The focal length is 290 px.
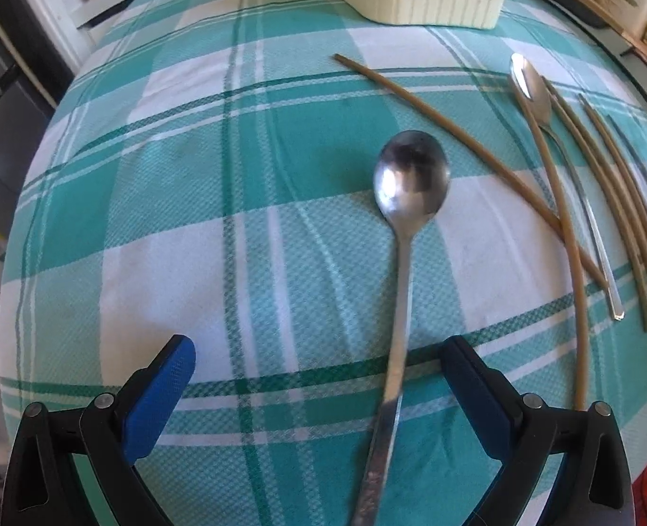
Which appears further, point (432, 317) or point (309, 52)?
point (309, 52)

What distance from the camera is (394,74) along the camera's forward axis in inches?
6.55

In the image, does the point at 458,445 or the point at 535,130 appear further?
the point at 535,130

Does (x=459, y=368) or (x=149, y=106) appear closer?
(x=459, y=368)

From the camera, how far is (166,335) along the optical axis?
0.381 ft

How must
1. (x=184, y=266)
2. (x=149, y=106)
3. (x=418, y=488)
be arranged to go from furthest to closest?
1. (x=149, y=106)
2. (x=184, y=266)
3. (x=418, y=488)

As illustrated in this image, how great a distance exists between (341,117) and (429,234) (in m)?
0.083

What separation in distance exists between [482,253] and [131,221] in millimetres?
182

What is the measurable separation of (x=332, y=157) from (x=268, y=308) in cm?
8.1

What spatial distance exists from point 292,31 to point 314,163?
0.157 m

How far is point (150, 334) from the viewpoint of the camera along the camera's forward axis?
0.382ft

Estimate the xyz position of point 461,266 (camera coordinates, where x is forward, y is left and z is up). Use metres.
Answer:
(0.122, -0.062, -0.002)

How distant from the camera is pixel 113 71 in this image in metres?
0.203

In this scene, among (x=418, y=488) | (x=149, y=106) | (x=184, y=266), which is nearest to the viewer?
(x=418, y=488)

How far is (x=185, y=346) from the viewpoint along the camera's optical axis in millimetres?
103

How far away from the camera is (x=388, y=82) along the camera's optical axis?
15.9 cm

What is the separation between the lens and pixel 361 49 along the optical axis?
17.8 cm

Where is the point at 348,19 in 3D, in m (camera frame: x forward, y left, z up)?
(0.199, -0.025, 0.222)

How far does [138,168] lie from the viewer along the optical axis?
0.486 ft

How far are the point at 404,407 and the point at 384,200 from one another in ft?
0.289

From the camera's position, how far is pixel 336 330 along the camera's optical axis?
0.116 m

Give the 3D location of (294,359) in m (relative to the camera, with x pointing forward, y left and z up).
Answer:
(0.112, 0.011, -0.039)

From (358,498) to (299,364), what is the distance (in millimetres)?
64
